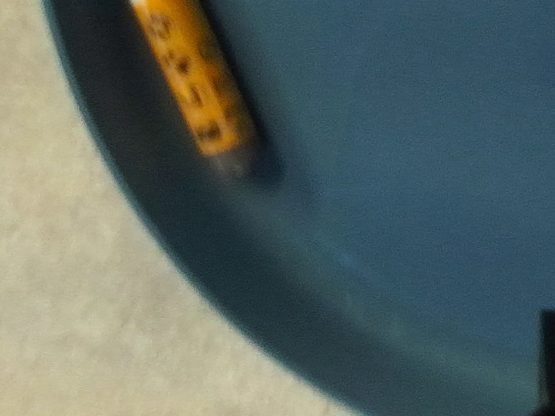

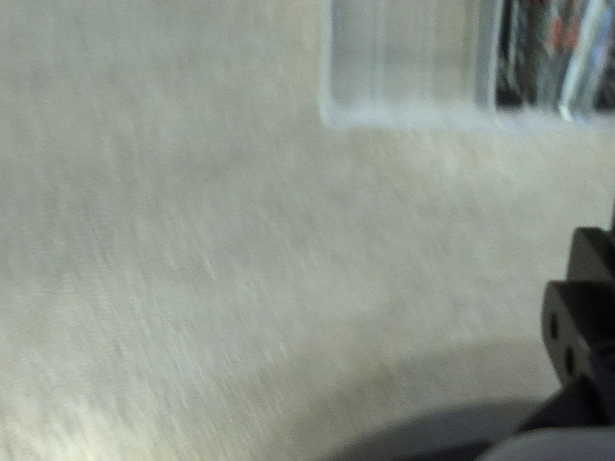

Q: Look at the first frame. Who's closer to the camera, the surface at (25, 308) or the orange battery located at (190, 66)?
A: Closer: the orange battery located at (190, 66)
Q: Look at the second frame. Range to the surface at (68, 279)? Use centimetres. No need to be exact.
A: Looks like 23 centimetres.
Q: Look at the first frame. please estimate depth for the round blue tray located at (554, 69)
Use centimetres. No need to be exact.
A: Roughly 20 centimetres from the viewpoint.
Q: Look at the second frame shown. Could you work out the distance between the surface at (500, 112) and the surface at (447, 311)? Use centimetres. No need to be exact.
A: It comes to 8 centimetres.
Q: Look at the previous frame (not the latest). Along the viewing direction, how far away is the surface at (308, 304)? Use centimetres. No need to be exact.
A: Around 24 centimetres.
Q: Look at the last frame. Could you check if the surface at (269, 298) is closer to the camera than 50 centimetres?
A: yes
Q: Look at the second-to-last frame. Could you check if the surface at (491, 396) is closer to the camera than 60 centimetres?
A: yes
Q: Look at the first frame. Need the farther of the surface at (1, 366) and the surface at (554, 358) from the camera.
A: The more distant is the surface at (1, 366).
